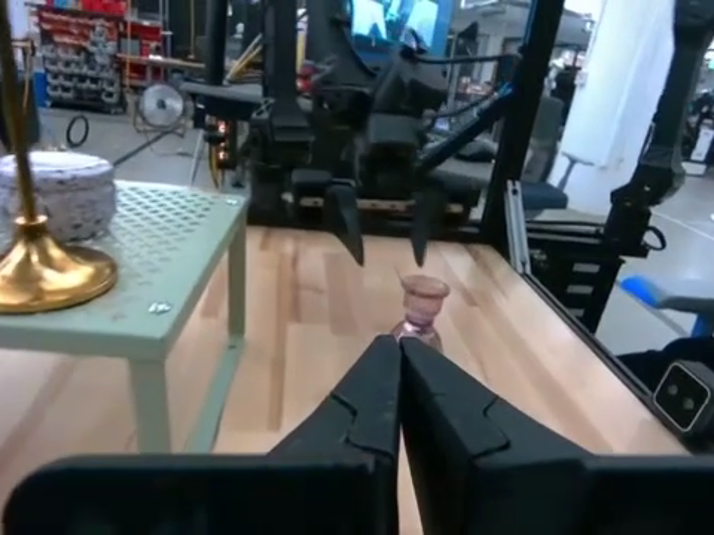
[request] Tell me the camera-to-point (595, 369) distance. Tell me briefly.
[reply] Along the camera's viewing axis, point (595, 369) is 48.4 centimetres out.
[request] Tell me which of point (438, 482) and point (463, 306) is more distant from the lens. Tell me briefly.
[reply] Of point (438, 482) and point (463, 306), the more distant from the viewpoint is point (463, 306).
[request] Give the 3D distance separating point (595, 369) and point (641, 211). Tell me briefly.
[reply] The distance separating point (595, 369) and point (641, 211) is roughly 38.4 centimetres.
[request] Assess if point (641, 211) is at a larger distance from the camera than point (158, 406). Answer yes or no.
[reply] Yes
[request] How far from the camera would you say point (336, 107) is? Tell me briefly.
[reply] Relative to the camera, point (336, 107) sits at a depth of 53.6 centimetres.
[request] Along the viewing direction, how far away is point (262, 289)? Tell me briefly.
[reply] In this image, the depth of point (262, 289) is roughly 54.7 centimetres.
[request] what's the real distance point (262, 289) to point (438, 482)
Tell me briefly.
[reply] Point (438, 482) lies at a distance from point (262, 289) of about 48.8 centimetres.
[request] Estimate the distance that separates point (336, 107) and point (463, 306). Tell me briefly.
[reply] In the real scene, point (336, 107) and point (463, 306) are separated by 27.1 centimetres, point to point.
